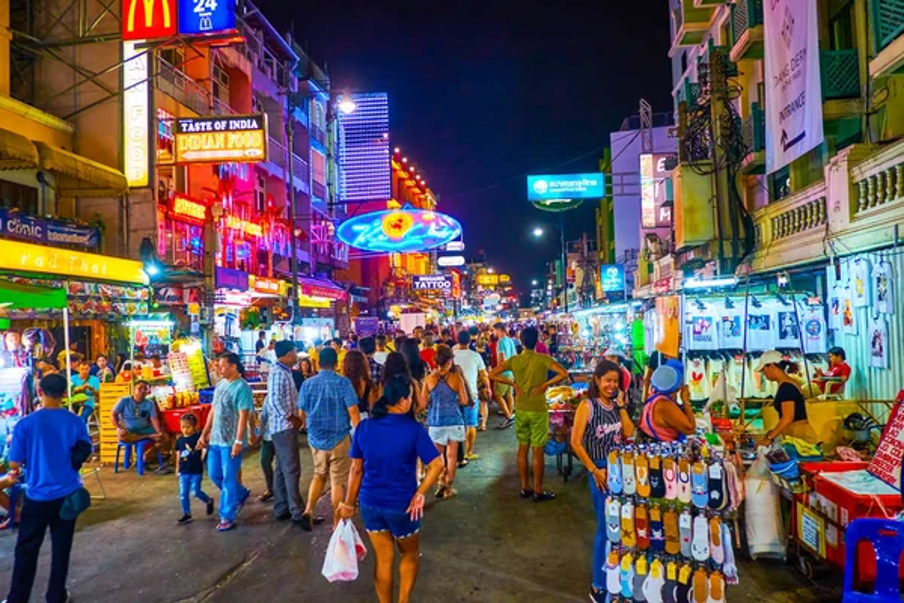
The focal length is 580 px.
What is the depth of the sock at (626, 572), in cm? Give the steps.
Endpoints: (627, 552), (627, 597)
True size ≈ 31.6 cm
Size in the image = 597 − 552 = 45 px
Distance = focal length × true size ÷ size in the image = 580 × 31.6 ÷ 45 = 407.3 cm
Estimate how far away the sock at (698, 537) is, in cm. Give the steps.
Endpoints: (700, 513), (700, 561)
True size ≈ 32.1 cm
Size in the image = 561 − 513 = 48 px
Distance = focal length × true size ÷ size in the image = 580 × 32.1 ÷ 48 = 387.9 cm
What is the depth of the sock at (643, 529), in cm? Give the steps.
Endpoints: (640, 503), (643, 550)
True size ≈ 32.8 cm
Size in the image = √((643 − 640)² + (550 − 503)²) = 47 px
Distance = focal length × true size ÷ size in the image = 580 × 32.8 ÷ 47 = 404.8 cm
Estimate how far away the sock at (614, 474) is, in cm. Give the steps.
Endpoints: (614, 449), (614, 494)
True size ≈ 32.1 cm
Size in the image = 494 − 449 = 45 px
Distance = focal length × true size ÷ size in the image = 580 × 32.1 ÷ 45 = 413.7 cm
